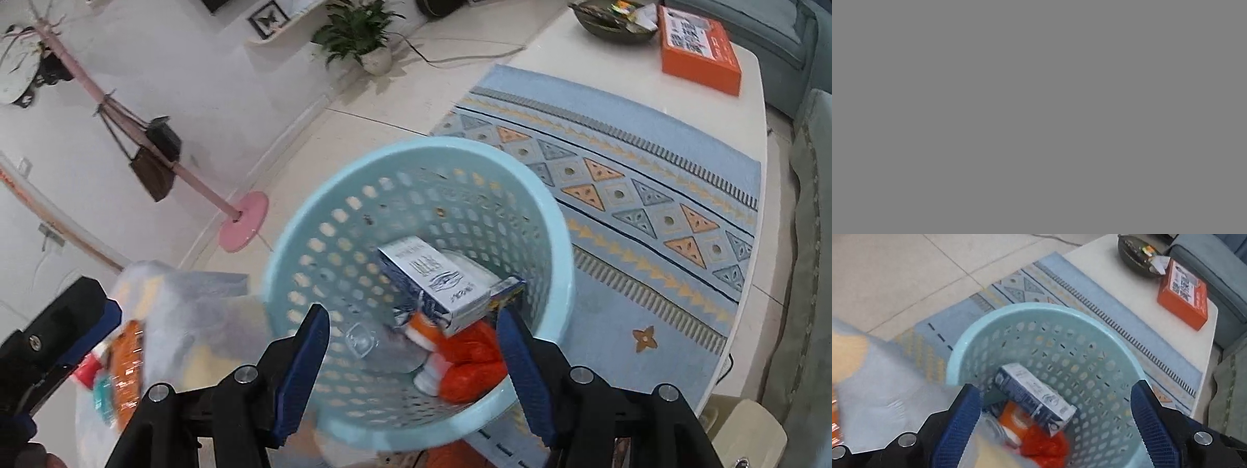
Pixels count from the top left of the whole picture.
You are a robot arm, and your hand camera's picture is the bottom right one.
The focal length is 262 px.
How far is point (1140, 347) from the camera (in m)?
0.78
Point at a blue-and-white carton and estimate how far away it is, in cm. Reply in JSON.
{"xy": [1033, 398], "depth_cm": 37.4}
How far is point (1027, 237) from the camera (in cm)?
167.8
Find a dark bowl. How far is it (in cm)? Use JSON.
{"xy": [1135, 255], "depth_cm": 100.2}
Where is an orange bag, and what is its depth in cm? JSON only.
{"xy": [1046, 447], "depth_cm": 39.7}
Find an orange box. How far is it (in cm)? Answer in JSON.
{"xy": [1184, 294], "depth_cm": 96.2}
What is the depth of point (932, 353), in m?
0.53
